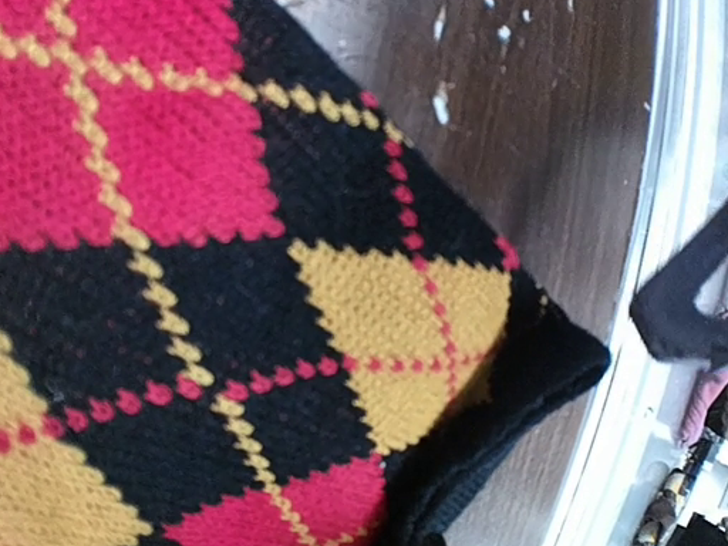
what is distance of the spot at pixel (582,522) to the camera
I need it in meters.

0.204 m

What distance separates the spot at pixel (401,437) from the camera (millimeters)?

73 mm

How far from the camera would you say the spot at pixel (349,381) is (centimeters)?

6.5 cm

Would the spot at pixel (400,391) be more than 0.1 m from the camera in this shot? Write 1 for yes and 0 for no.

0

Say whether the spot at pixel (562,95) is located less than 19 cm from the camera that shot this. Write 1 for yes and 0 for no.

1

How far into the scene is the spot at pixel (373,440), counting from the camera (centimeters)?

7.0 cm

